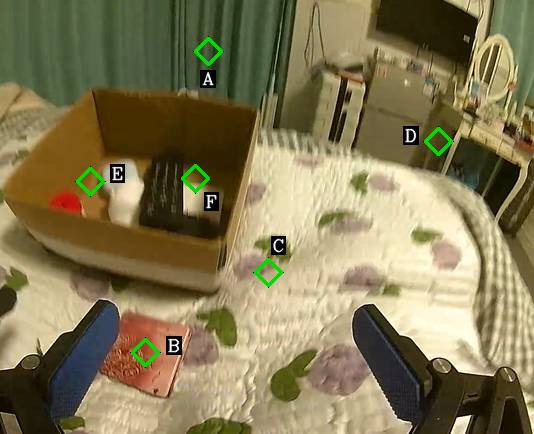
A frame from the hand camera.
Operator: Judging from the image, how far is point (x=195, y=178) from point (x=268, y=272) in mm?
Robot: 165 mm.
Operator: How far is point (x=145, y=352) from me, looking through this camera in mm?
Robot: 202 mm.
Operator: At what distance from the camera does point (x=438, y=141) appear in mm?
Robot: 1747 mm.
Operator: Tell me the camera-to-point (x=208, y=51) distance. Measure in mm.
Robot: 1874 mm.
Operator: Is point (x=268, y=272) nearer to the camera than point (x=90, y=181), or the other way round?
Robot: Point (x=268, y=272).
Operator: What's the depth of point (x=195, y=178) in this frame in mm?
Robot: 357 mm.
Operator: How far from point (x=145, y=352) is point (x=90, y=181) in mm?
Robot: 248 mm.
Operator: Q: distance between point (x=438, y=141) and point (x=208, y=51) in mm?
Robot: 1861 mm.
